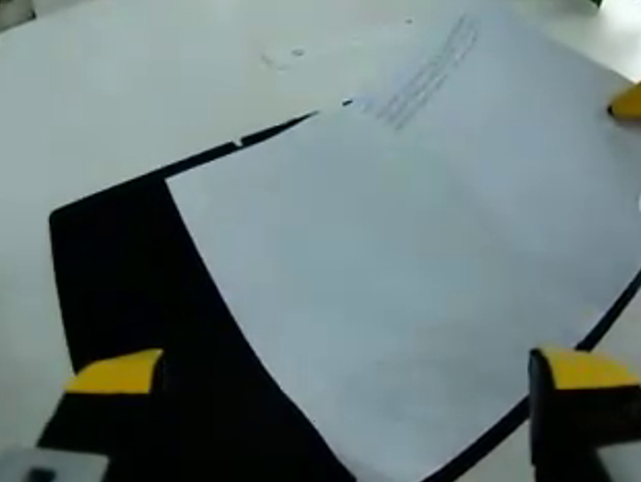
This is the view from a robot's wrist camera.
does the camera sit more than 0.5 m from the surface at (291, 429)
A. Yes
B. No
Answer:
B. No
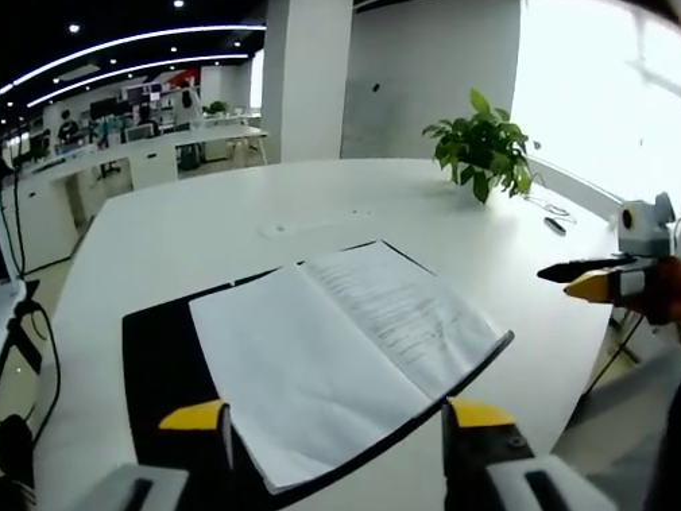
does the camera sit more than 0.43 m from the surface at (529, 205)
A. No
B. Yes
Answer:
B. Yes
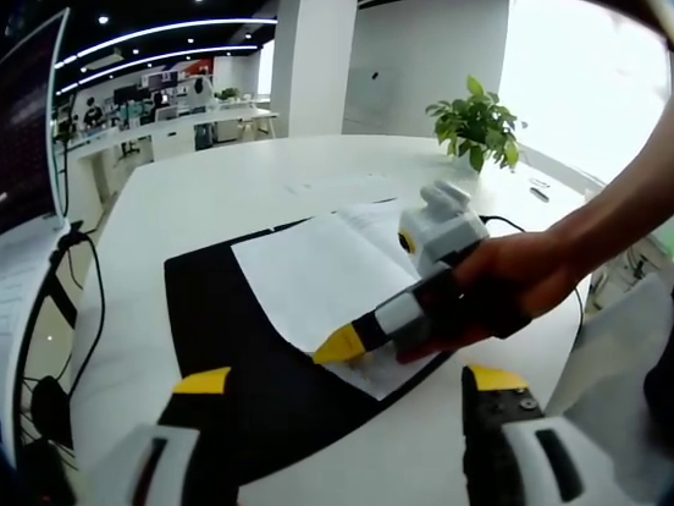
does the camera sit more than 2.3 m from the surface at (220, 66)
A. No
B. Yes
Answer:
B. Yes
